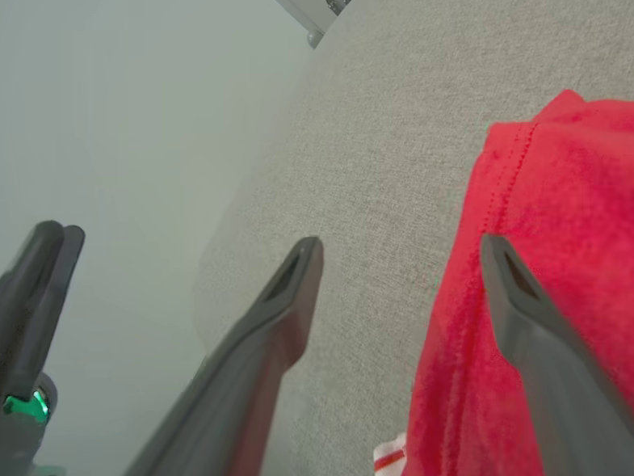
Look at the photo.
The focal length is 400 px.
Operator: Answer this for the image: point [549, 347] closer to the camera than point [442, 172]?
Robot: Yes.
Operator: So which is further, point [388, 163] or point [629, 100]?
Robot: point [388, 163]
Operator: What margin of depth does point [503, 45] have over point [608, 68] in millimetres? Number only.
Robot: 64
